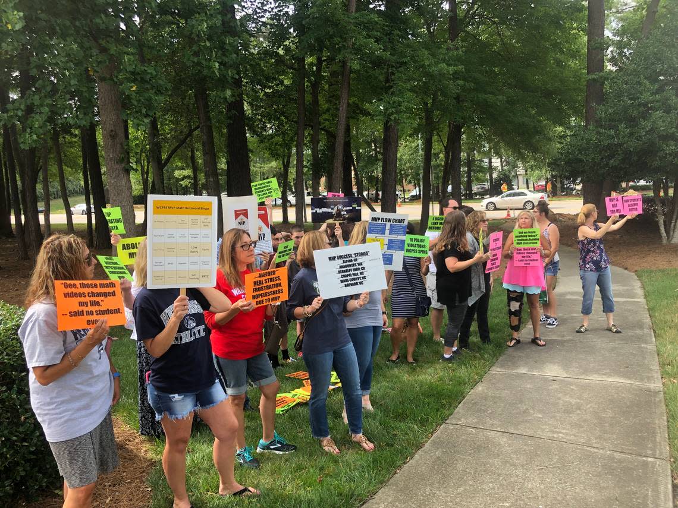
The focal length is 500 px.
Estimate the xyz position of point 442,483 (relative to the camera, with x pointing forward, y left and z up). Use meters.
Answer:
(3.62, -0.75, -1.66)

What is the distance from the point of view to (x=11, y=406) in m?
3.19

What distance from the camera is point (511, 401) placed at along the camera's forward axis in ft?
16.3

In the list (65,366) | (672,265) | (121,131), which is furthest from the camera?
(672,265)

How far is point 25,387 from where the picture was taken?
331cm

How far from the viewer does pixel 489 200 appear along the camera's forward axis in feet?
125

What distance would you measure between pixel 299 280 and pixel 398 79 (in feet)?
33.7

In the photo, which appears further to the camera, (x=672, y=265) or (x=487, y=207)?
(x=487, y=207)

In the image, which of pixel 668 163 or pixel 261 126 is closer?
pixel 668 163

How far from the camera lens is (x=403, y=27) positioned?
14289 mm

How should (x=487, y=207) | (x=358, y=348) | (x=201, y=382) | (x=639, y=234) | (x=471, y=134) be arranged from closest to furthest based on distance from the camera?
(x=201, y=382) < (x=358, y=348) < (x=639, y=234) < (x=471, y=134) < (x=487, y=207)

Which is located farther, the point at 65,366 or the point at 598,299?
the point at 598,299

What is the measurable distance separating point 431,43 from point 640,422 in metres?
13.2

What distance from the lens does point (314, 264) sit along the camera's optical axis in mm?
3881

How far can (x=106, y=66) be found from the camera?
332 inches

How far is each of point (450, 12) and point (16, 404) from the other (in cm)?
1688

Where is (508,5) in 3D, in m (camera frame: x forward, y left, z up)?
(16.83, -5.69, 8.35)

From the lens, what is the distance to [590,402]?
4840mm

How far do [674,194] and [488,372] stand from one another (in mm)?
11553

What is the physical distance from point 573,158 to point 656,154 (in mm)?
2230

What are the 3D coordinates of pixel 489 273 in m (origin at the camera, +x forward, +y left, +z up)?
(6.88, -2.06, -0.26)

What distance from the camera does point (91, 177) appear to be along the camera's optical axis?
18.9 meters

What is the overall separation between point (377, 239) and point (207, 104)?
10344 millimetres
